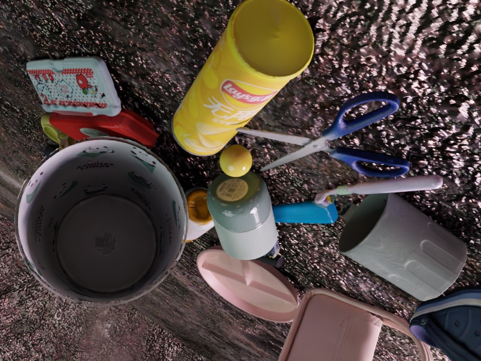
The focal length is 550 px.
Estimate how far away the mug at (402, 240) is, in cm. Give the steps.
Edge pixels: (347, 211), (457, 277)
True size across the line of sight ≈ 14.2 cm
Size in the image = √((457 − 347)² + (277 − 211)²) = 128 px
Distance from the camera = focal length × true size ÷ size in the image = 550 × 14.2 ÷ 128 = 61.0 cm
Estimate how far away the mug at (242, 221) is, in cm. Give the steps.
Edge pixels: (249, 171), (249, 260)
True size across the line of sight ≈ 12.1 cm
Size in the image = 260 − 171 = 89 px
Distance from the camera = focal length × true size ÷ size in the image = 550 × 12.1 ÷ 89 = 74.8 cm
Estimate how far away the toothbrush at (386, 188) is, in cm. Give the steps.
Edge pixels: (314, 199), (443, 180)
True size across the line of sight ≈ 13.5 cm
Size in the image = √((443 − 314)² + (199 − 180)²) = 130 px
Distance from the camera = focal length × true size ÷ size in the image = 550 × 13.5 ÷ 130 = 57.1 cm
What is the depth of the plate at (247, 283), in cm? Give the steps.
Edge pixels: (197, 257), (297, 307)
True size across the line of sight ≈ 22.5 cm
Size in the image = √((297 − 197)² + (307 − 257)²) = 112 px
Distance from the camera = focal length × true size ÷ size in the image = 550 × 22.5 ÷ 112 = 110.5 cm
